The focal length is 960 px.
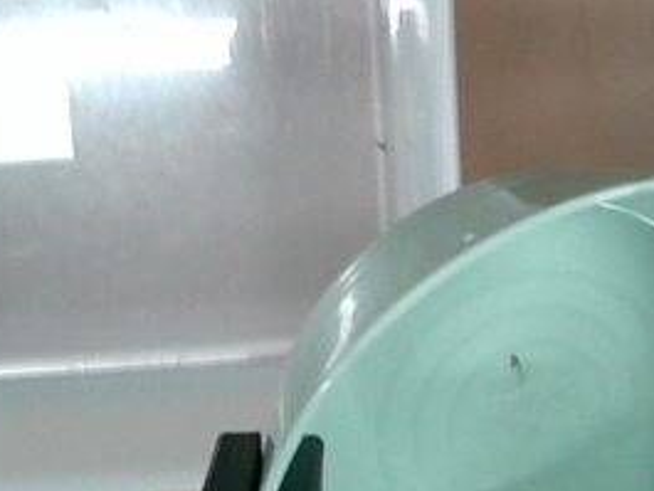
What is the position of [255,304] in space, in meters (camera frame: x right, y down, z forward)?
(-0.030, 0.024, 0.405)

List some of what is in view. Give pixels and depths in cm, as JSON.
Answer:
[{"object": "mint-green bowl", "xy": [640, 405], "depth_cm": 20.1}]

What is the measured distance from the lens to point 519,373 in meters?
0.20

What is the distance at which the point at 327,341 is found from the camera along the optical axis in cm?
14.8

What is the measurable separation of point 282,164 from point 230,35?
56 millimetres

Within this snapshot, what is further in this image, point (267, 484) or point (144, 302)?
point (144, 302)

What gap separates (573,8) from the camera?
15.01 inches

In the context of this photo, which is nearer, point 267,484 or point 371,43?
point 267,484

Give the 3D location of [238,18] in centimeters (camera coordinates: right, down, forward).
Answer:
(-3.6, -9.1, 37.9)

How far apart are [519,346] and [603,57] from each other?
0.23 meters

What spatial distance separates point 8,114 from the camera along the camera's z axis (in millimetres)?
386

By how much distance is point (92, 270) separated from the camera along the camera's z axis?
401 mm

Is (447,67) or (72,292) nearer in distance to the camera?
(447,67)

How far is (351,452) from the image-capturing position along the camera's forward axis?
19.1cm

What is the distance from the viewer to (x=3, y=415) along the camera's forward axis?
1.315 ft

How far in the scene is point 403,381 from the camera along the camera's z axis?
0.19 m

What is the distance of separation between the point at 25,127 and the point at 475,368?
0.26 metres

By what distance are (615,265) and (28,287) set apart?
27.8 cm
